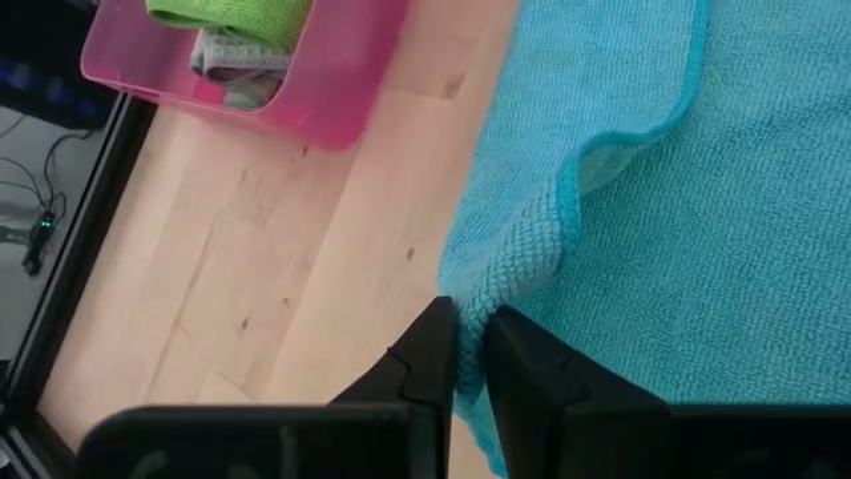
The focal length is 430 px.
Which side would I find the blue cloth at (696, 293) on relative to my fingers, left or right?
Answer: Right.
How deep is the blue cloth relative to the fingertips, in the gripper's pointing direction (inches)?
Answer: About 1.9 inches.
